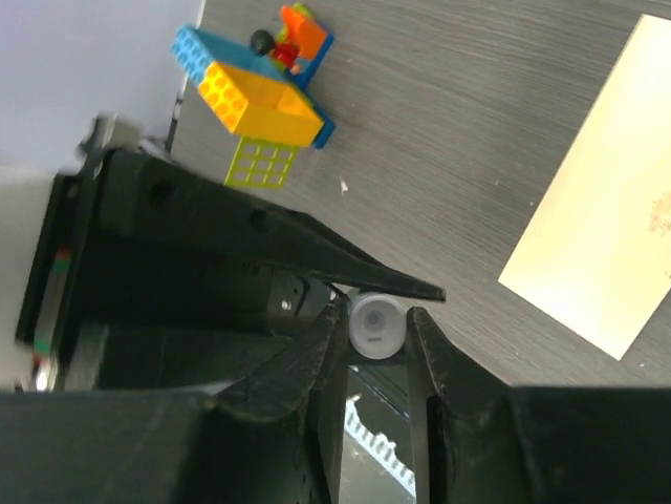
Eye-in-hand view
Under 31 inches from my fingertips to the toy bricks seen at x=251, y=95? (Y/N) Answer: Y.
